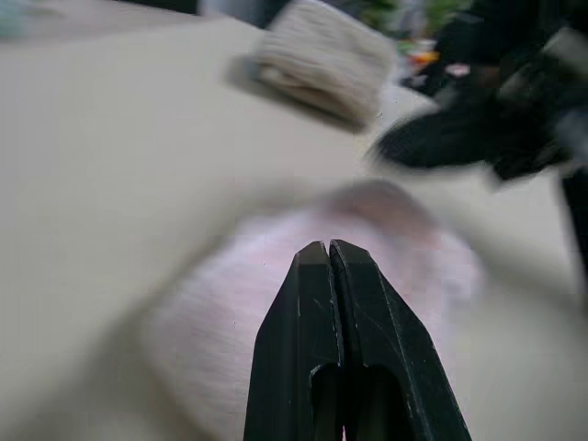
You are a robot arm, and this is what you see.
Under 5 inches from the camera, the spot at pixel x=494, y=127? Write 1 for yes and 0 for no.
0
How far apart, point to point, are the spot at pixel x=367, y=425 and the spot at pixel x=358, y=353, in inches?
approx. 0.5 inches
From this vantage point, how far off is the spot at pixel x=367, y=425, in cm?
approx. 6.0 centimeters
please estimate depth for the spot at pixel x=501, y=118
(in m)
approx. 0.175 meters
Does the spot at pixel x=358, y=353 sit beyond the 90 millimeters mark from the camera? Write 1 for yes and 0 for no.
0
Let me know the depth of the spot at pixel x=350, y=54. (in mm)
approx. 434 millimeters
